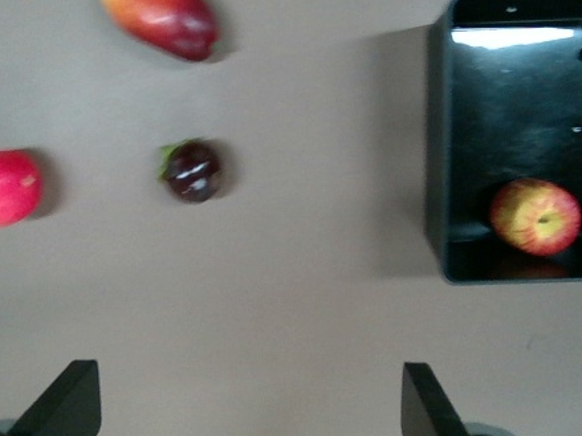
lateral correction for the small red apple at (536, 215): Right
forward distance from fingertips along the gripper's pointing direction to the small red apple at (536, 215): 30 centimetres
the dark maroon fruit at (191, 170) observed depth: 48 centimetres
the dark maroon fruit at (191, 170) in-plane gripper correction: Left 8 centimetres and up 6 centimetres
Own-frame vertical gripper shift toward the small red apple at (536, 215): Up
